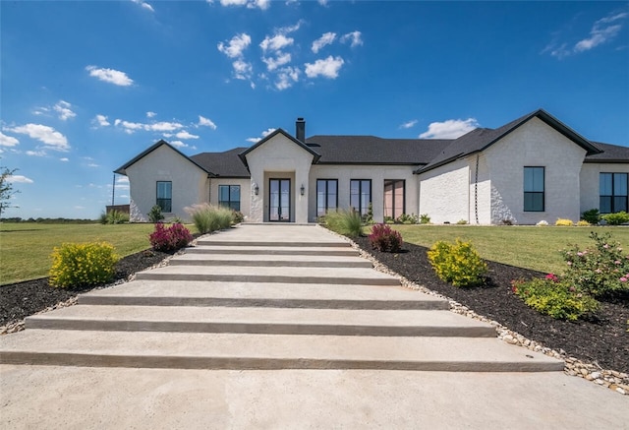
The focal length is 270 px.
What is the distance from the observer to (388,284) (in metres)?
5.26

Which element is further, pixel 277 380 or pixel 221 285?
pixel 221 285

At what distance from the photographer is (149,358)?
3059mm

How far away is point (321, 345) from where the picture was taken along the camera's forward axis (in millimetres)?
3336

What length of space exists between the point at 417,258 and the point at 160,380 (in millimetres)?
5611

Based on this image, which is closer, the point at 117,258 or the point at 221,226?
the point at 117,258

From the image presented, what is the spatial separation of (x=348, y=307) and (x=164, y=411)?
2708mm

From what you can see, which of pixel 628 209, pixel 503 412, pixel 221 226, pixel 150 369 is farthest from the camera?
pixel 628 209

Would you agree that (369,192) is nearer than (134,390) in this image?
No

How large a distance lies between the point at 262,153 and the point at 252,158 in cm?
73

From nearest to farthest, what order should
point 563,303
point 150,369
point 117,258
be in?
1. point 150,369
2. point 563,303
3. point 117,258

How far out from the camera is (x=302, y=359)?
3.04 metres

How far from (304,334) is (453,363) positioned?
1842 mm

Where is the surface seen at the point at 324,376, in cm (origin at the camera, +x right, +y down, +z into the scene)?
(11, 175, 289)

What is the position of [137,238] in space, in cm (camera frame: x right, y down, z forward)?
(-603, 80, 907)

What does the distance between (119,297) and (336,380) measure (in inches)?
149

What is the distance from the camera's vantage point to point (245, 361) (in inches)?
119

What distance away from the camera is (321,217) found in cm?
1500

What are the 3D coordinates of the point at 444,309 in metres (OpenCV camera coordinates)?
(2.13, 1.54, 4.37)

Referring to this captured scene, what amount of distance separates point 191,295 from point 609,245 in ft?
23.9

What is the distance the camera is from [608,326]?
3764 millimetres

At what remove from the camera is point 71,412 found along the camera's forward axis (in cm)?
238

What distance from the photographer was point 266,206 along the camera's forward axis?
17047 mm
